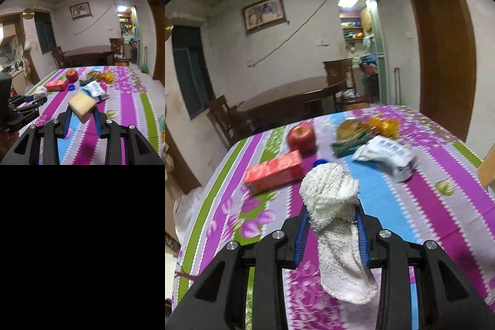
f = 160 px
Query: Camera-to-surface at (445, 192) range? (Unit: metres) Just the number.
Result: 0.218
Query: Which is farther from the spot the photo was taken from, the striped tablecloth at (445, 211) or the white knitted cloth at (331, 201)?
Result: striped tablecloth
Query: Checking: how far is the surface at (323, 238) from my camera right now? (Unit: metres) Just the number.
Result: 0.092
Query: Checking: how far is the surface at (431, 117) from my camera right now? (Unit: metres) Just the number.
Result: 1.929
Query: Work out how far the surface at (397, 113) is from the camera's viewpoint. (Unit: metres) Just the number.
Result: 0.525
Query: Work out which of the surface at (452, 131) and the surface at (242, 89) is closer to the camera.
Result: surface at (452, 131)
